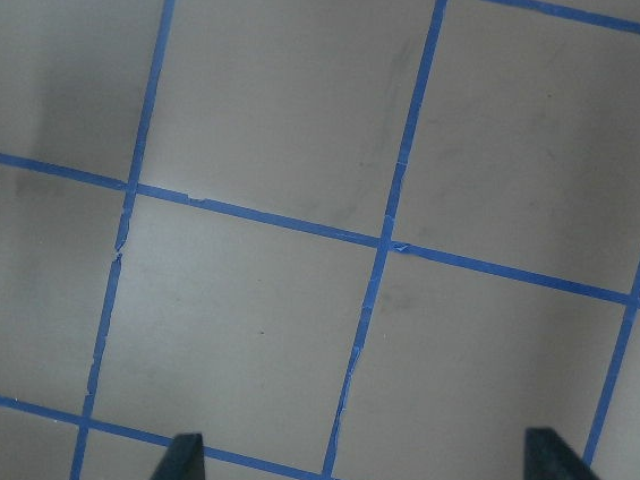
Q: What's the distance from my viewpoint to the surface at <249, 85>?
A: 492 mm.
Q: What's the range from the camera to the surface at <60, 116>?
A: 501 mm.
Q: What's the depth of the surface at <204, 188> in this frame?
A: 498 mm.
